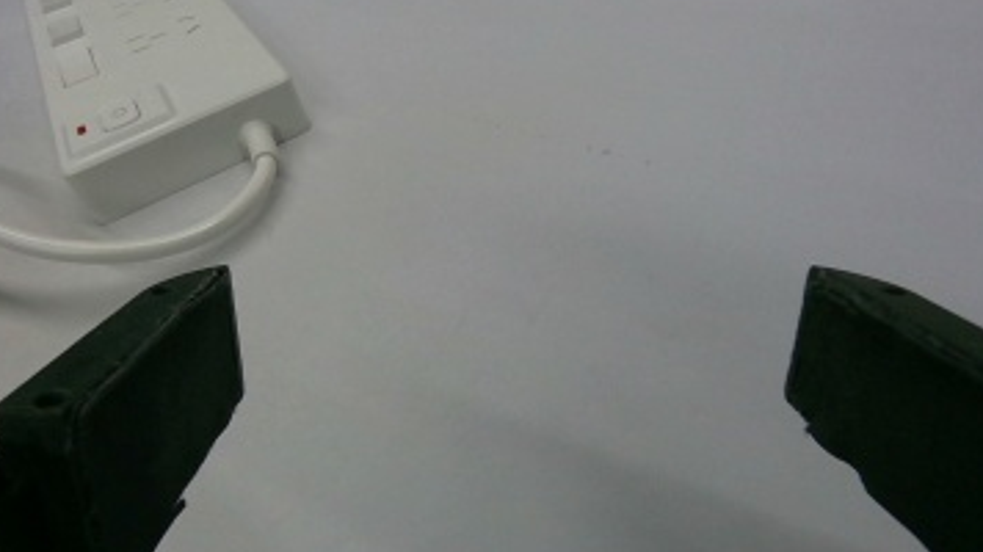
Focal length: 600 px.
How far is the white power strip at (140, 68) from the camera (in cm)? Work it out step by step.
Physical size ≈ 8.3 cm
Edge pixels: (47, 112), (240, 23)
Size in the image = √((240 − 47)² + (112 − 23)²) = 213 px
Depth = focal length × physical size ÷ size in the image = 600 × 8.3 ÷ 213 = 23.4 cm
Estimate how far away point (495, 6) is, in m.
0.288
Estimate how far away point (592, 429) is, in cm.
14.1
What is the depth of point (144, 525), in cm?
6.8
